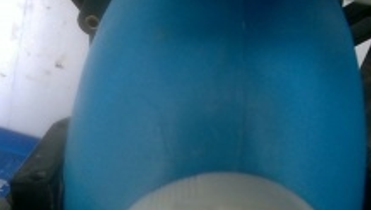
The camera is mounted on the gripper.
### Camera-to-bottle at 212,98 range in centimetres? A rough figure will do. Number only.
7

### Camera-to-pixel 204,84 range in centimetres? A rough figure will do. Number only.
7

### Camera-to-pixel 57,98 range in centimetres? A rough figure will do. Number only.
35

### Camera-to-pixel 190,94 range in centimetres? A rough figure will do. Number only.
7

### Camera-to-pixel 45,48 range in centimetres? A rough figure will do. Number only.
34

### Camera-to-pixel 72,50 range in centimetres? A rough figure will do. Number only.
34

